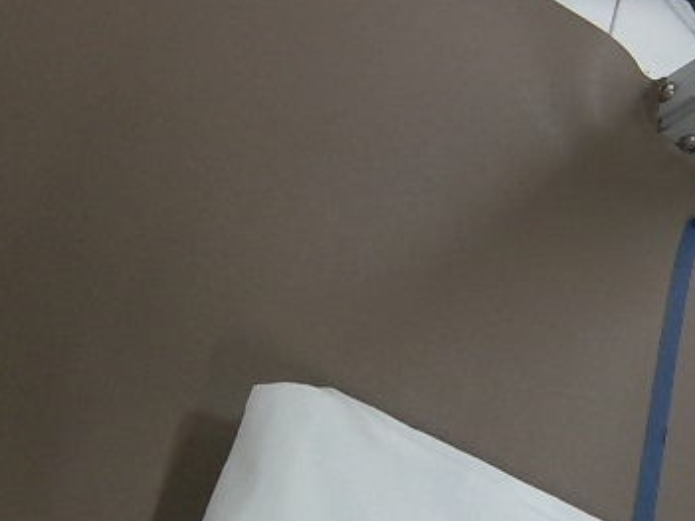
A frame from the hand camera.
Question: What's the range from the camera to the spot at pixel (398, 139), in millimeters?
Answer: Approx. 328 mm

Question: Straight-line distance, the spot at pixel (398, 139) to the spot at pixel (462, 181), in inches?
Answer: Approx. 1 in

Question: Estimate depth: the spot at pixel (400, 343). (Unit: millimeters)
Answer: Approx. 298 mm

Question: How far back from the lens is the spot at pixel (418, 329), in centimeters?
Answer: Approx. 30 cm

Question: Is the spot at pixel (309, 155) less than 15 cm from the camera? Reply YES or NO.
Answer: NO

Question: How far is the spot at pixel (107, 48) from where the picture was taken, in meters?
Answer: Approx. 0.28 m

